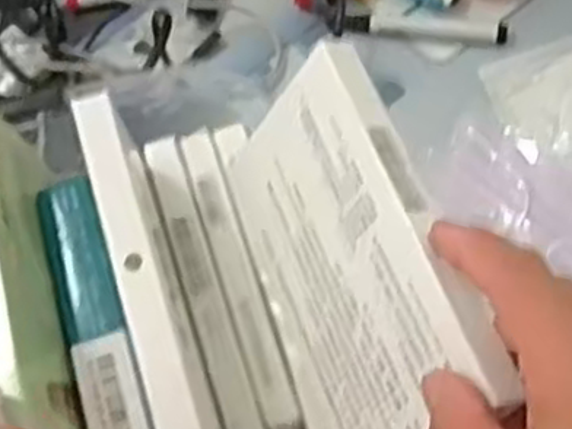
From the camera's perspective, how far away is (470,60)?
0.726 metres

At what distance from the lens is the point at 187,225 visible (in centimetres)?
46.9

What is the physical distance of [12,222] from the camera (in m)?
0.396

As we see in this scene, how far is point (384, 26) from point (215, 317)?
356 mm

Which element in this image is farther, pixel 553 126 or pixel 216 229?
pixel 553 126

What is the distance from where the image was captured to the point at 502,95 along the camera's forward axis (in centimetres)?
71.0

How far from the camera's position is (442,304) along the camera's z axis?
337 mm

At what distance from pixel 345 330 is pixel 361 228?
38 millimetres

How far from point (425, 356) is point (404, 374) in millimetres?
13

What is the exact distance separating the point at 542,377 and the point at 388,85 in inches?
18.36

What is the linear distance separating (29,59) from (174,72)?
104 mm

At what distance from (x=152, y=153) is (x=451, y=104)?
29.0 cm

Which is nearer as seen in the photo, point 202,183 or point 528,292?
point 528,292

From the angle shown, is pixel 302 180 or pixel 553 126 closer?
pixel 302 180

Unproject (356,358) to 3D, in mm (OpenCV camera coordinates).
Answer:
(25, 51, 372)

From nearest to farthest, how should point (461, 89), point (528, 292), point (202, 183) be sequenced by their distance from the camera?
point (528, 292) → point (202, 183) → point (461, 89)

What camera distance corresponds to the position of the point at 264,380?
0.438m

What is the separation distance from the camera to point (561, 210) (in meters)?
0.666

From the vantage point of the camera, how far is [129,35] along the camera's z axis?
76.4cm

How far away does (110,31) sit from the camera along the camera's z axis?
76.3cm

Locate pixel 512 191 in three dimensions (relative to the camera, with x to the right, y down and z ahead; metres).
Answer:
(0.150, -0.015, 0.678)

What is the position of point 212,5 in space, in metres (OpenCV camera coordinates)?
(-0.054, -0.154, 0.762)

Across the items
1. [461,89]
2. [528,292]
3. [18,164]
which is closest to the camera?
[528,292]
